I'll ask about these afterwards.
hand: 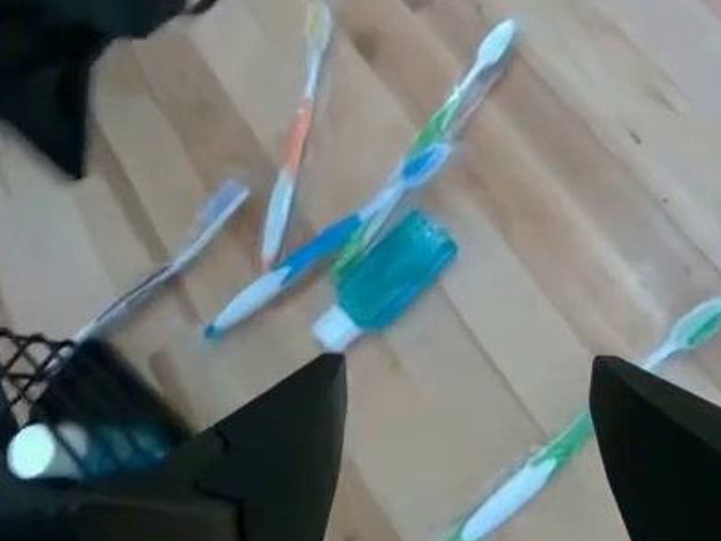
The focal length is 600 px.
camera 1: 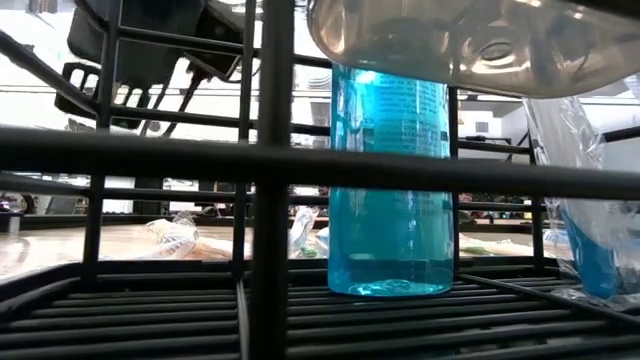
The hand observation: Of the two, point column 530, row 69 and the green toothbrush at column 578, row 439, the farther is point column 530, row 69.
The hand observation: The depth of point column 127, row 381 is 14.8 inches.
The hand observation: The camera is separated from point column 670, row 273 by 11.9 inches.
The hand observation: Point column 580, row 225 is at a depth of 12.7 inches.
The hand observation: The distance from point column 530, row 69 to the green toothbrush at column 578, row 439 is 8.5 inches.
